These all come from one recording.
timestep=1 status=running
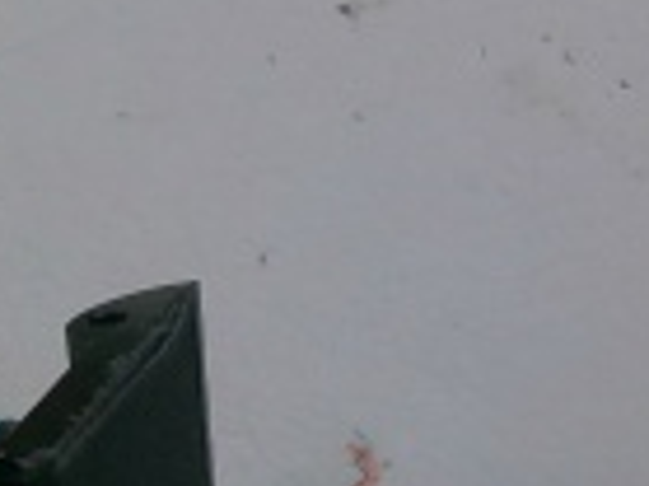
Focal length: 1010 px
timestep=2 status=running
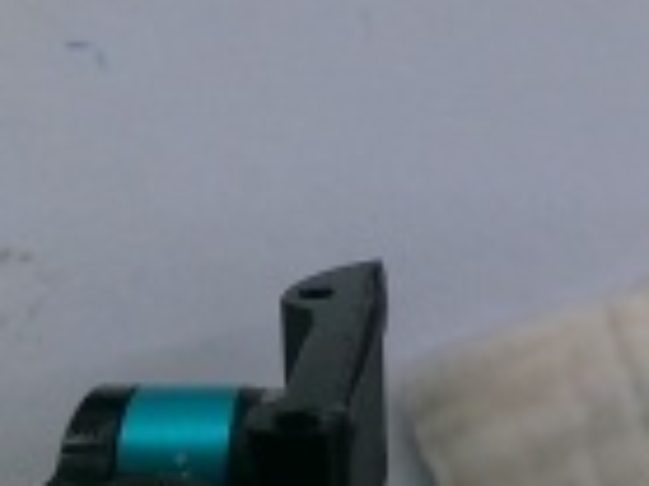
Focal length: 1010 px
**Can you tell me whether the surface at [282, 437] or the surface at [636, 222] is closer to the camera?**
the surface at [282, 437]

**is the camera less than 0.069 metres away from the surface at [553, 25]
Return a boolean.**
false

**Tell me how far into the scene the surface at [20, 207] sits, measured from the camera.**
0.138 metres

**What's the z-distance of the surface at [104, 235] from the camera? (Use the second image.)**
0.136 metres

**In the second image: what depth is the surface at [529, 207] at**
0.145 metres

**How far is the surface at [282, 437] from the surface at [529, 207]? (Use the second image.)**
0.083 metres

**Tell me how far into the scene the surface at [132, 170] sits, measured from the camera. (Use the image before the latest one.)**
0.229 metres

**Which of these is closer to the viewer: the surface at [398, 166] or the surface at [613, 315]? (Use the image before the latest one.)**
the surface at [613, 315]

